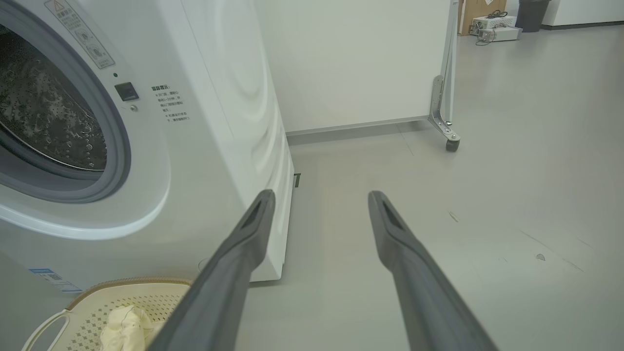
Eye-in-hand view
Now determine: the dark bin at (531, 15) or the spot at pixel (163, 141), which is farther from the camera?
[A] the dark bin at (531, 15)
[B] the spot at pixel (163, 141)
[A] the dark bin at (531, 15)
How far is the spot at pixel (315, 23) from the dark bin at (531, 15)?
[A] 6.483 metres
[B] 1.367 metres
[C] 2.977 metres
[C] 2.977 metres
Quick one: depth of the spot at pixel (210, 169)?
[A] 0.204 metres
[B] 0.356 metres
[B] 0.356 metres
